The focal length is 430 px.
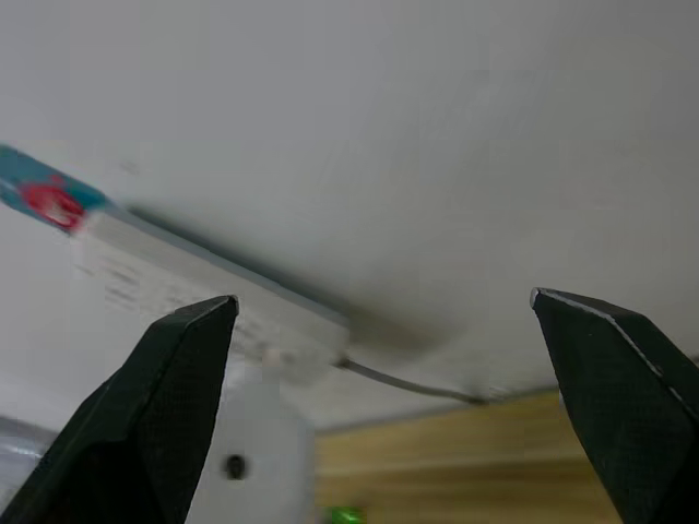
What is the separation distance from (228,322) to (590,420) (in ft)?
0.253

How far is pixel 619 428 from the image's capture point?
0.070m

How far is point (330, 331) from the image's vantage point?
0.282m

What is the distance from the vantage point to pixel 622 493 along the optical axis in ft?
0.230

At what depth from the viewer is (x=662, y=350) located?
6.7cm

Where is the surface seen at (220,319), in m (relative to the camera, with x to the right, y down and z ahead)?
(-0.028, 0.012, 0.091)

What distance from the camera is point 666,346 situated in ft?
0.223

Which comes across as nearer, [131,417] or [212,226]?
[131,417]

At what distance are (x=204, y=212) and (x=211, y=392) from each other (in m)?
0.198

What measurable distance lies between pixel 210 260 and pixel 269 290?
4.1cm

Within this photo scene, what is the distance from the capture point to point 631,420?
0.067m

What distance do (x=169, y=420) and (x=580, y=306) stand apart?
0.251 ft

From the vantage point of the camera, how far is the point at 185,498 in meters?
0.071

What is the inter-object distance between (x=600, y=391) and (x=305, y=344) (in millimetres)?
216

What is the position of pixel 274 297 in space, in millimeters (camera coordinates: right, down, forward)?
(-49, 23, 272)

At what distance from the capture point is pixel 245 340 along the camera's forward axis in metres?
0.276

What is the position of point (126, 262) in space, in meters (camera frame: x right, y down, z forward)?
(-0.134, 0.001, 0.252)

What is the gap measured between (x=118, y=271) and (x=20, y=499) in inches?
8.91

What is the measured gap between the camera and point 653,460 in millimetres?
63
